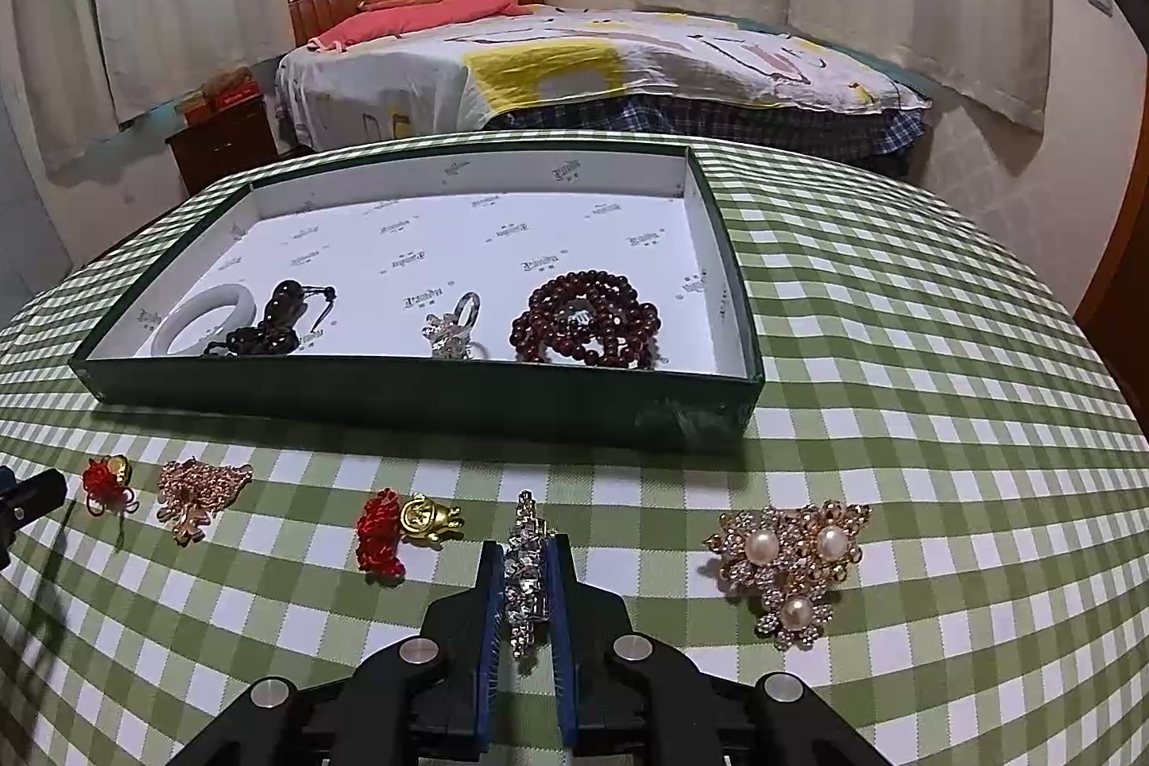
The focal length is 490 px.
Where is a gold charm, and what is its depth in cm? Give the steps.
Position in the image: (429, 520)
Endpoints: (400, 510), (458, 532)
Size in pixels = √((458 − 400)² + (532 − 510)²) = 62 px
Physical size ≈ 1.9 cm
Distance = focal length × physical size ÷ size in pixels = 490 × 1.9 ÷ 62 = 15.0 cm
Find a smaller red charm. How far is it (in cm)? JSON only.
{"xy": [381, 517], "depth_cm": 13.7}
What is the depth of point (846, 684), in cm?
9.9
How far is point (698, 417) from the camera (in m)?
0.137
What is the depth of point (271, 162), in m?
1.696
